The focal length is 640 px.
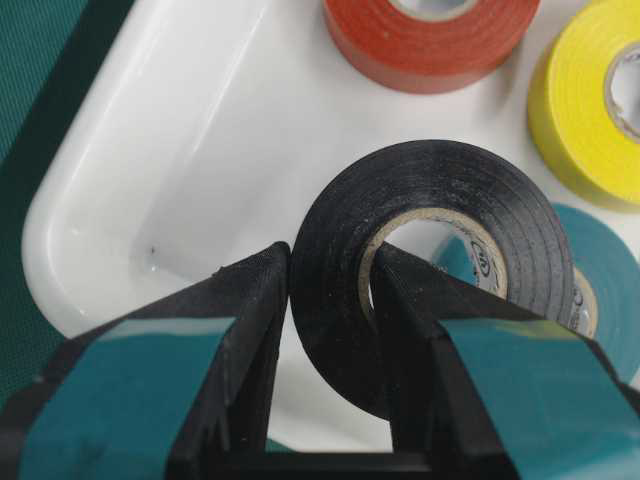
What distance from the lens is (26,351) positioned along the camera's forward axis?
0.708 ft

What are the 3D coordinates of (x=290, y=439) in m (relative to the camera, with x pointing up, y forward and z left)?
(-0.058, 0.182, 0.005)

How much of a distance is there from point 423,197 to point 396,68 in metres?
0.078

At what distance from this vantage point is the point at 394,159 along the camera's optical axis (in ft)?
0.473

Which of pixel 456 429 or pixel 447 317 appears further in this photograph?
pixel 447 317

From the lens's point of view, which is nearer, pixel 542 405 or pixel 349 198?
pixel 542 405

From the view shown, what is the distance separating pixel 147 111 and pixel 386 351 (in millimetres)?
108

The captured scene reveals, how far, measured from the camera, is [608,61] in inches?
8.03

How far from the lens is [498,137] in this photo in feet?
0.726

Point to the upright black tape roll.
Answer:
(440, 264)

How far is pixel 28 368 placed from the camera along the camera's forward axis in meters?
0.215

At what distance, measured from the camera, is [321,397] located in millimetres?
210

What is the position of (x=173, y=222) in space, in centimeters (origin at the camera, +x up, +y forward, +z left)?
(0.5, 21.9, 4.7)

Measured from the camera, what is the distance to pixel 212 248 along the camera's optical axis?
0.218 meters

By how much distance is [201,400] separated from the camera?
0.081 m

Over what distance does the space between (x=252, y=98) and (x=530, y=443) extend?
17.5 cm

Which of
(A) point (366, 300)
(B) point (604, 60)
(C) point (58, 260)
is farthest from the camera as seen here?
(B) point (604, 60)

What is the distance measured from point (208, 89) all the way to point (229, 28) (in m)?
0.022
